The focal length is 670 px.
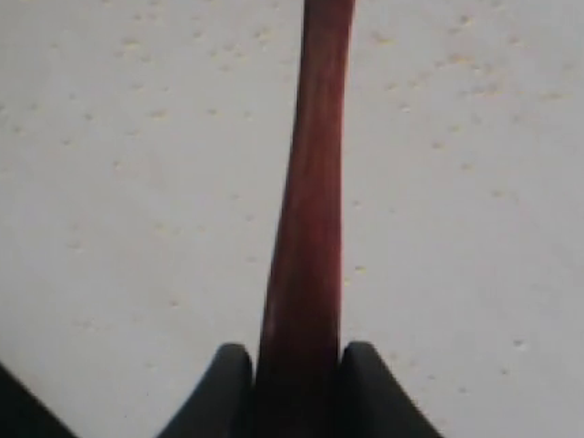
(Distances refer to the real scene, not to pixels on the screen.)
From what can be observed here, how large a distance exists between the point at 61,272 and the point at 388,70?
164 mm

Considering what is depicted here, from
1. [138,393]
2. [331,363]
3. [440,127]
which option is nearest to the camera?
[331,363]

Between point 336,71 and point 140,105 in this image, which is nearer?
point 336,71

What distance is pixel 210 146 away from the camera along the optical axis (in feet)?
0.889

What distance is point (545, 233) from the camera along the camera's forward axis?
10.44 inches

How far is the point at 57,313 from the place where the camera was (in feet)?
0.987

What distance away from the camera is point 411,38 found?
0.250 meters

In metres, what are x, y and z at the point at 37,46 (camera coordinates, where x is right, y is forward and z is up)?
(-0.100, 0.267, 0.068)

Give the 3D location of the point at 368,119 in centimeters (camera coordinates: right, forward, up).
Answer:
(3.0, 26.0, 3.9)

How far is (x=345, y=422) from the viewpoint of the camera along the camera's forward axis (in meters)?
0.100

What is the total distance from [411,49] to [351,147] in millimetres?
43

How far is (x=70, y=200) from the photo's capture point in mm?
285

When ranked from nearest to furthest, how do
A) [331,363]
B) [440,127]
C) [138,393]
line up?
[331,363]
[440,127]
[138,393]

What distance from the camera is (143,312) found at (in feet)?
0.971

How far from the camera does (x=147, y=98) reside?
0.880 ft

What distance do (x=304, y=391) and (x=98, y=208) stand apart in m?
0.198

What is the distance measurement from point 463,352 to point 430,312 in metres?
0.023

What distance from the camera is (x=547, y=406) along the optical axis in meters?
0.286

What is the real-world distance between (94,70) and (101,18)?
0.020 metres

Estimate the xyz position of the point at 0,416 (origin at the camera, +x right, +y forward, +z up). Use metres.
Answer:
(-0.138, 0.323, -0.094)

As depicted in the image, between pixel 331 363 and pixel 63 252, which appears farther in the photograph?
pixel 63 252

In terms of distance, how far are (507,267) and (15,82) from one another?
21.1cm

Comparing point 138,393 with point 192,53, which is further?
point 138,393
